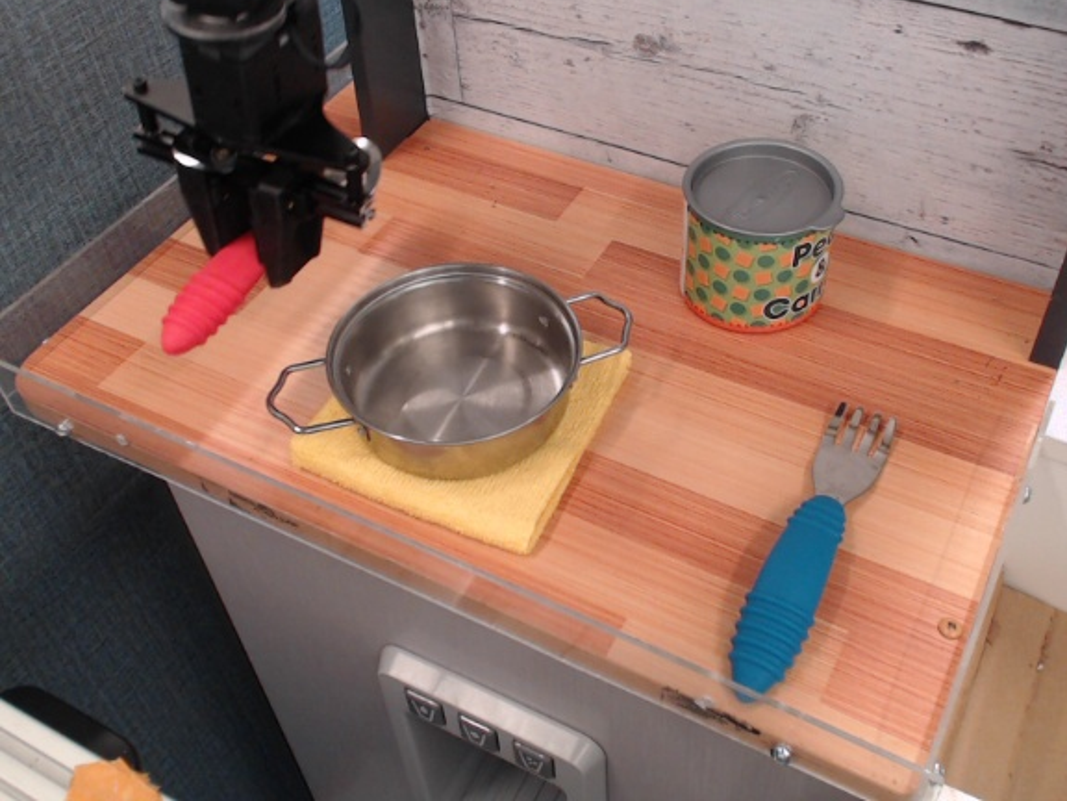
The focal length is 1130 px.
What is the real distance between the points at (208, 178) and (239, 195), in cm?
2.3
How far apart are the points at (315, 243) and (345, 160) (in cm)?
6.3
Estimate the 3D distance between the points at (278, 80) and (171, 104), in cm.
4.8
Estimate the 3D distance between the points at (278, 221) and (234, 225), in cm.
4.1
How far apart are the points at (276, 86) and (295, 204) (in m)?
0.04
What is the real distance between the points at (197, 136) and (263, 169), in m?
0.03
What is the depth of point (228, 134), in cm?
40.4
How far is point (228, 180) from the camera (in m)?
0.43
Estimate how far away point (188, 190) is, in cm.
42.7
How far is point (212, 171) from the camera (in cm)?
42.4
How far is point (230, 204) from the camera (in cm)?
44.2
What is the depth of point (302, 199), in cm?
41.9
